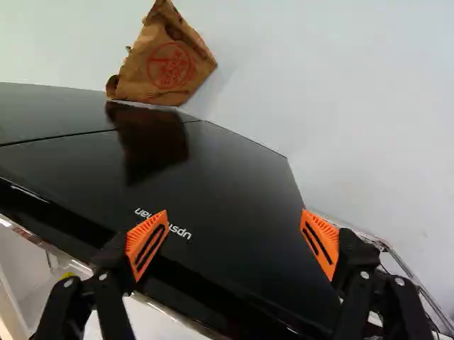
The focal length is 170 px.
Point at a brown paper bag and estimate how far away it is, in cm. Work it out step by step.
Position in the image: (167, 60)
Opposite edges: (132, 44), (201, 84)
Size in the image = sqrt((201 - 132)^2 + (84 - 44)^2) = 80 px
Physical size: about 31.9 cm
Depth = focal length * physical size / size in the image = 170 * 31.9 / 80 = 67.8 cm
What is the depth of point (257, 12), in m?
0.70
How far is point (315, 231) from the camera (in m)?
0.15
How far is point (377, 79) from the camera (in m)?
0.70
